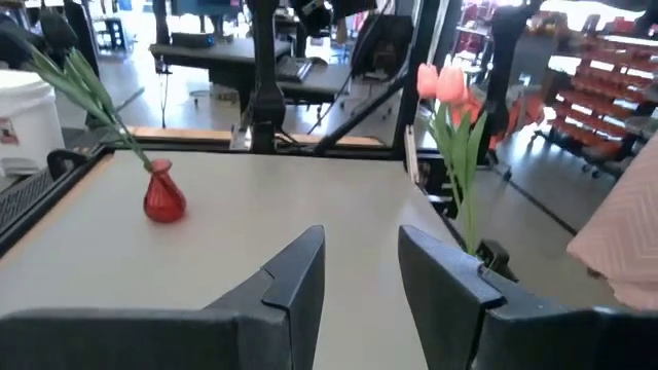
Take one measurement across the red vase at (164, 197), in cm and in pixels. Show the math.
Actual span ≈ 10.7 cm
Opposite edges: (164, 159), (164, 222)
Span in pixels = 222 - 159 = 63 px
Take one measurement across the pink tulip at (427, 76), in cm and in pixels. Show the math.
Actual span ≈ 4.3 cm
Opposite edges: (426, 98), (428, 65)
Span in pixels = √((428 - 426)² + (98 - 65)²) = 33 px
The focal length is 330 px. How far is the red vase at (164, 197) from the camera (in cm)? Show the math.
Distance = focal length × actual span / span in pixels = 330 × 10.7 / 63 = 56.0 cm
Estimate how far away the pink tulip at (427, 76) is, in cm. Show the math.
Distance = focal length × actual span / span in pixels = 330 × 4.3 / 33 = 43.0 cm
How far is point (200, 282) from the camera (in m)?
0.47
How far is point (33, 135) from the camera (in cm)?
201.1
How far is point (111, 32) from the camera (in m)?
4.74
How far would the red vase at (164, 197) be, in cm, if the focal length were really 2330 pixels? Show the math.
Distance = focal length × actual span / span in pixels = 2330 × 10.7 / 63 = 395.7 cm
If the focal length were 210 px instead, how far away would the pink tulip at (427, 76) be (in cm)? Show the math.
Distance = focal length × actual span / span in pixels = 210 × 4.3 / 33 = 27.4 cm
